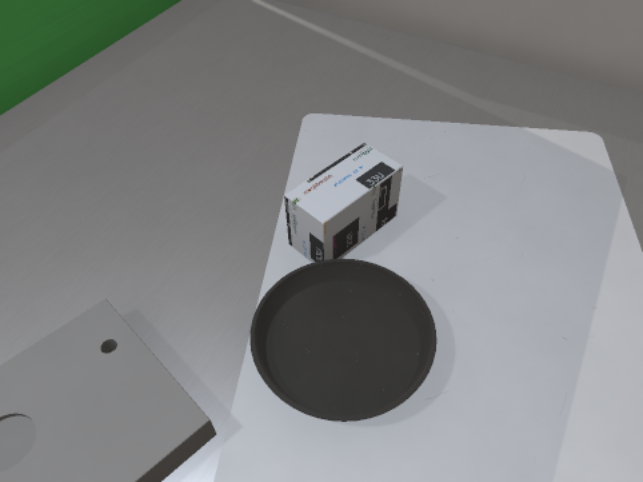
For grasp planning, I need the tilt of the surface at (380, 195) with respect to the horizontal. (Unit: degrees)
90°
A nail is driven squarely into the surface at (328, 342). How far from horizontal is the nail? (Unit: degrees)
90°
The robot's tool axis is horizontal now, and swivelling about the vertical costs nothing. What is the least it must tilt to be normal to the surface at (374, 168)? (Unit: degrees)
90°
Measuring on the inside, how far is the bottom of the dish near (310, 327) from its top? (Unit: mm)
17 millimeters
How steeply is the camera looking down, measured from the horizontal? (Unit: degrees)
49°
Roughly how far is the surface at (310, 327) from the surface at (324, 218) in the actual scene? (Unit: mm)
89 millimeters
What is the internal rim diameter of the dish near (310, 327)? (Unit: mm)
136 millimeters
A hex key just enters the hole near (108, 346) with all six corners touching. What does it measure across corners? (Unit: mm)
12 millimeters
